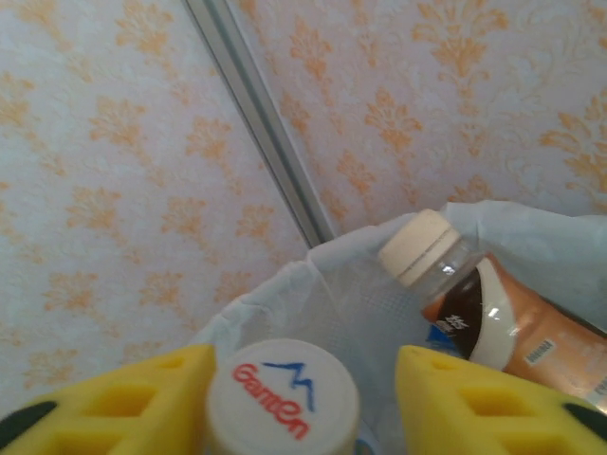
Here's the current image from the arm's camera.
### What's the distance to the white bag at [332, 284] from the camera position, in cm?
Approx. 18.0 centimeters

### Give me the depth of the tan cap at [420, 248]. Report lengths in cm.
Approx. 16.5 centimeters

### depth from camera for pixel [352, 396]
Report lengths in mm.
Approx. 80 millimeters

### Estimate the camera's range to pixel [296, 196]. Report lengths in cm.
Approx. 48.6 centimeters

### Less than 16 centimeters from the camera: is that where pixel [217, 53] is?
Nope

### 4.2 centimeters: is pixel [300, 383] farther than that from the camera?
Yep

